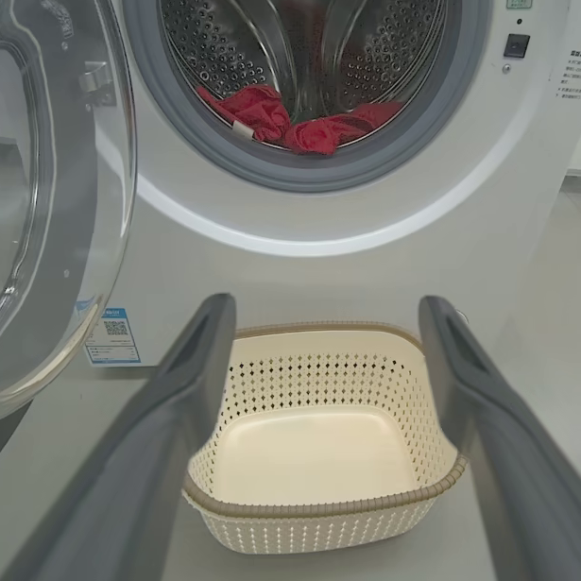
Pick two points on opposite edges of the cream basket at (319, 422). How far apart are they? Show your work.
Physical size ~ 23.5 cm
Edges: (311, 326), (330, 549)
Size in the image = sqrt((330 - 311)**2 + (549 - 326)**2) = 224 px
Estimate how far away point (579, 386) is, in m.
0.71
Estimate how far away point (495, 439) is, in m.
0.07
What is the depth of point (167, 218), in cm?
48.8
